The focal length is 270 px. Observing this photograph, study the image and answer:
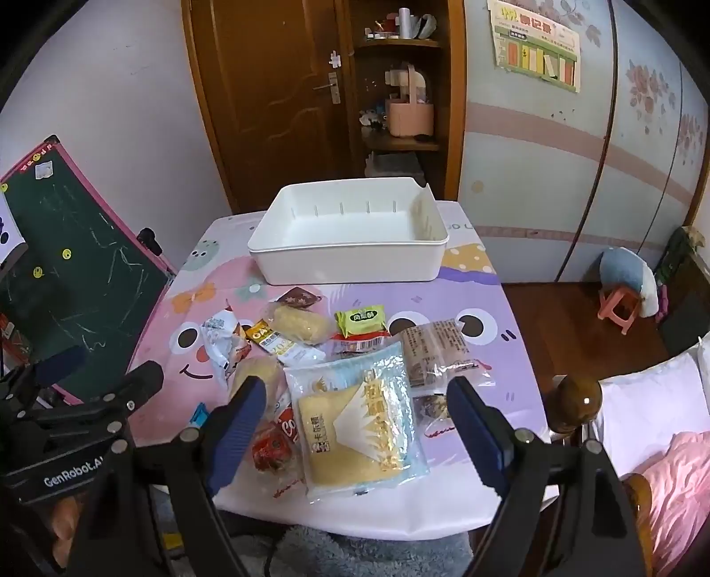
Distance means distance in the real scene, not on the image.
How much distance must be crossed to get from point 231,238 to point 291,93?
1119 millimetres

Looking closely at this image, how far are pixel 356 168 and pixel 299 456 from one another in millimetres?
1542

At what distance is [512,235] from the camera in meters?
1.069

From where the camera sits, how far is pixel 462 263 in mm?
459

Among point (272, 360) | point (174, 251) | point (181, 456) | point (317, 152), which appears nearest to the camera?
point (181, 456)

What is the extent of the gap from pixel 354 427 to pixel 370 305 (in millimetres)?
188

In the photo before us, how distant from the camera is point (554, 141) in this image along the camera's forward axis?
70.2 cm

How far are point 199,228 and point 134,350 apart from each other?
0.985 m

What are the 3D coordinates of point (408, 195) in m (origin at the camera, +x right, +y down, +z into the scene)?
(0.117, -0.240, 0.551)

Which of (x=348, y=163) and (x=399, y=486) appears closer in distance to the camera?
(x=399, y=486)

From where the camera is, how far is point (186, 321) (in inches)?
16.66

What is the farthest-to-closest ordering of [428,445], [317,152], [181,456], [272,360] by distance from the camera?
[317,152] > [272,360] > [428,445] > [181,456]

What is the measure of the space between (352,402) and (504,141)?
3.346 feet

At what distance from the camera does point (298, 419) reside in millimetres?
265

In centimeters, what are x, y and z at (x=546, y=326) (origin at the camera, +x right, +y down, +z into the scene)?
(96.1, 10.5, 111.3)

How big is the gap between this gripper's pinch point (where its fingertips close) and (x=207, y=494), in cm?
8.9

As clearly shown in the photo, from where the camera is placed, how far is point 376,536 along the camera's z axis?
203mm

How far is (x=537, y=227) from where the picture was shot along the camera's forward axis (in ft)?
3.345

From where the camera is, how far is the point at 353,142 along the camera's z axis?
1334mm

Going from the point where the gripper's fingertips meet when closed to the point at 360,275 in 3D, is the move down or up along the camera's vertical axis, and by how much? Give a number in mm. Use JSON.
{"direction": "up", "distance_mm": 84}

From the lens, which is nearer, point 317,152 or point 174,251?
point 174,251

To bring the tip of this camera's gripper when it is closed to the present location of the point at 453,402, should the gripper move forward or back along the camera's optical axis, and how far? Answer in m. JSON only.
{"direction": "back", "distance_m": 0.027}

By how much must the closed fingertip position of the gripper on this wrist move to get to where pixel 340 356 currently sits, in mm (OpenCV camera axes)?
(-20, 28, 214)

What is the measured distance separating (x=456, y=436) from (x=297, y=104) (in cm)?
159.9

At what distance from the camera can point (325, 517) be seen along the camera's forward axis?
0.725ft

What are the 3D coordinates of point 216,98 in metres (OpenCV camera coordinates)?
(-0.803, -1.198, 1.072)

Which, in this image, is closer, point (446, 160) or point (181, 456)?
point (181, 456)
